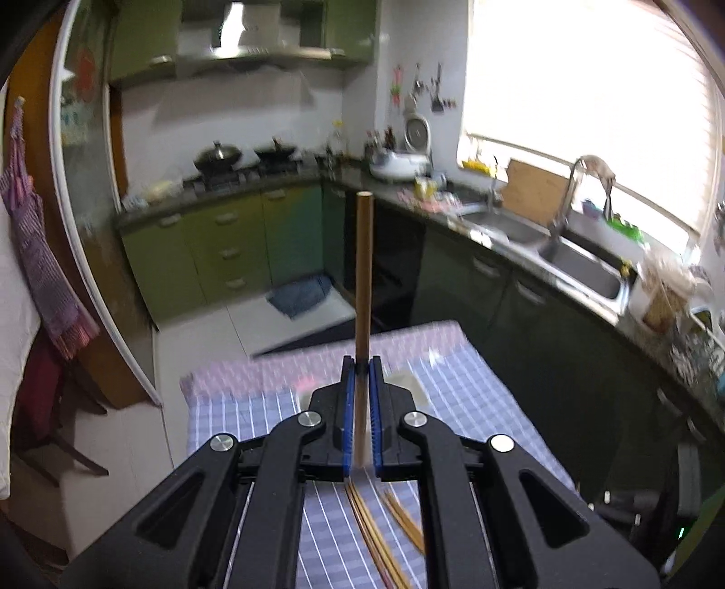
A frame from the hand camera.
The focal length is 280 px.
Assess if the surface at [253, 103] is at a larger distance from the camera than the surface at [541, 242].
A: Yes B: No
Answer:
A: Yes
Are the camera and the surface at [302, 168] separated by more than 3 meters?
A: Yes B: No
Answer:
B: No
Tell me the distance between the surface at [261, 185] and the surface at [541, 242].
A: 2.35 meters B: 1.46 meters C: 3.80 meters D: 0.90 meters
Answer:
B: 1.46 meters
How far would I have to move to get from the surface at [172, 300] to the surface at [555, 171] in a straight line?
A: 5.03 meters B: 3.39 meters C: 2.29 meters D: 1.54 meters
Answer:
C: 2.29 meters
